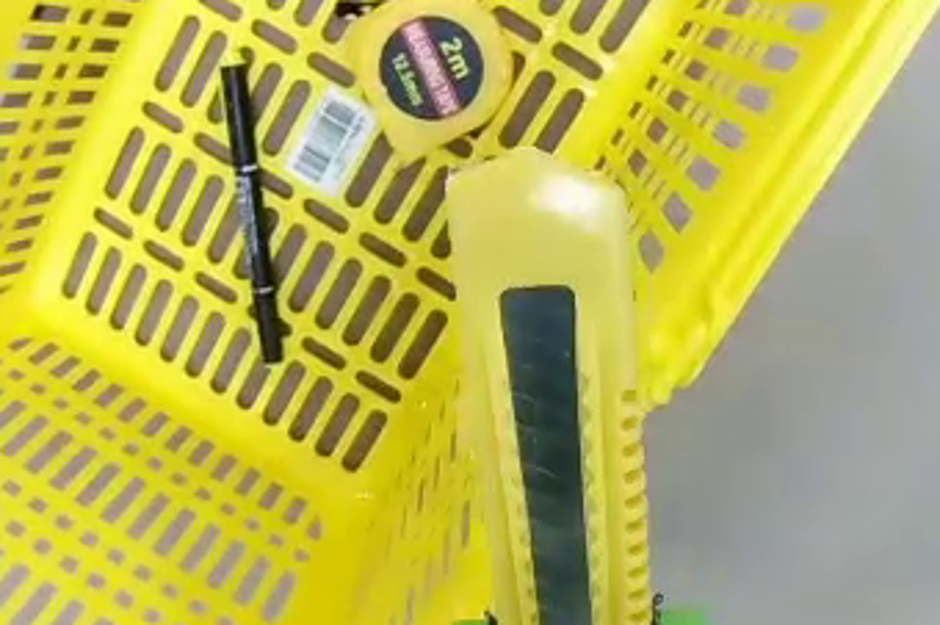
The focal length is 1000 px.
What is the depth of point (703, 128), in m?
0.267
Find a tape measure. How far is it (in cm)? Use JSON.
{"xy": [432, 62], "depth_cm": 36.2}
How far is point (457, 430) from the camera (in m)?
0.363
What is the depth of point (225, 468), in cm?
42.4
